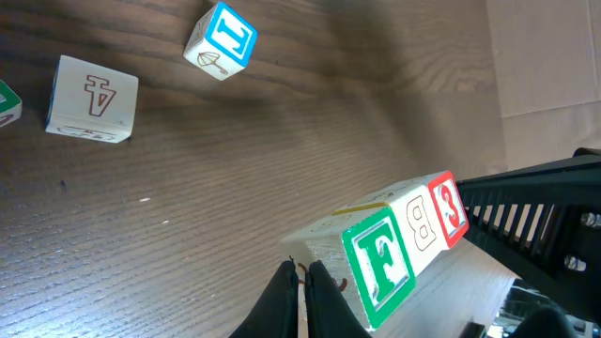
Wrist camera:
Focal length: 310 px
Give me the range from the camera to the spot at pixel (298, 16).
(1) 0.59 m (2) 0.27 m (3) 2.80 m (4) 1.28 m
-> (2) 0.27 m
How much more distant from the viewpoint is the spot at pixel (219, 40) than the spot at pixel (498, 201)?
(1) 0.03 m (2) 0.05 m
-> (1) 0.03 m
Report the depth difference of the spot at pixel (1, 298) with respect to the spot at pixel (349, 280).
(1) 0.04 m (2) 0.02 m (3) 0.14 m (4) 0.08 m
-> (1) 0.04 m
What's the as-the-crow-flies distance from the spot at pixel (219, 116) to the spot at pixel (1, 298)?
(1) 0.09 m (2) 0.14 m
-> (2) 0.14 m
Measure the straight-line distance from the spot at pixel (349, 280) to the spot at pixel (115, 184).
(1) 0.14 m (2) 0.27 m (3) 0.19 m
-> (1) 0.14 m
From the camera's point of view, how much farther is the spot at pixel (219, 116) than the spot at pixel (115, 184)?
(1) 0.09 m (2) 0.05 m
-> (2) 0.05 m
